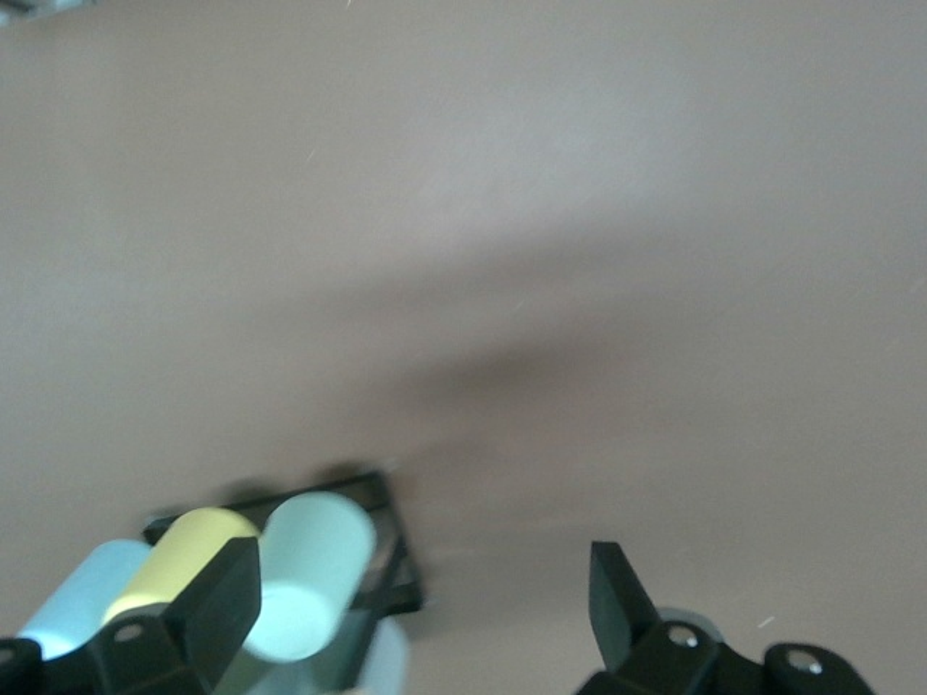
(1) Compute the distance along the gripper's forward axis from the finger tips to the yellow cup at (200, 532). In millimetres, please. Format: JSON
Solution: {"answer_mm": 212}
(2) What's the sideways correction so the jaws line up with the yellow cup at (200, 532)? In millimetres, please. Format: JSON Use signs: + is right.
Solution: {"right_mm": -171}
